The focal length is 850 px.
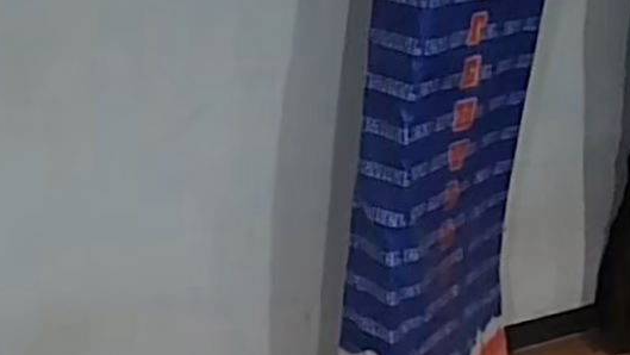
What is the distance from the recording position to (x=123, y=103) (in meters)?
1.56

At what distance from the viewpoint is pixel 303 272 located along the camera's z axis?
176.9 cm

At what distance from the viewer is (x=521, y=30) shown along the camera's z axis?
1510 millimetres

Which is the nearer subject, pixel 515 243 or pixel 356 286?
pixel 356 286

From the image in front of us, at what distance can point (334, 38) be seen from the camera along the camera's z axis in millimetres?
1594

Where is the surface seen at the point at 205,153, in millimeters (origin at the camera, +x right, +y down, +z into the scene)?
(-208, -47, 1651)

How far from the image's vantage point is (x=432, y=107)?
1.38 metres

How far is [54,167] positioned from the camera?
5.139 feet

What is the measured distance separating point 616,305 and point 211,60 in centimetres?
108.4

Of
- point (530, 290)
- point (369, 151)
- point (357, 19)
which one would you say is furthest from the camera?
point (530, 290)

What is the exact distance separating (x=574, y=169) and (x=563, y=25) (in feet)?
1.08

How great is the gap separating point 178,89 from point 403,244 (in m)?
0.51

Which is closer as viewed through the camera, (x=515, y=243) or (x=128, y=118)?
(x=128, y=118)

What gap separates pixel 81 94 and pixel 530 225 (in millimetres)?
1004

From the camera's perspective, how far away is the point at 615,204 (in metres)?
1.90

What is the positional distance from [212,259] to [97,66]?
1.477ft

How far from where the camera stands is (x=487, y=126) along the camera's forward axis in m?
1.55

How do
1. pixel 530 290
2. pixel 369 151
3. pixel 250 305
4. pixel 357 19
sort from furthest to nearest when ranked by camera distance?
pixel 530 290 → pixel 250 305 → pixel 357 19 → pixel 369 151

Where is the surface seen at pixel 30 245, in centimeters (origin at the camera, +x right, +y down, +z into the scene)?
(-52.0, 12.6, 160.3)

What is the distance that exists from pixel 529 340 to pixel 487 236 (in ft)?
1.46

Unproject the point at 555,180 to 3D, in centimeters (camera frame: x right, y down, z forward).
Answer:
(53.6, 0.7, 186.5)

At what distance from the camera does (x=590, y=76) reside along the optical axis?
5.818ft
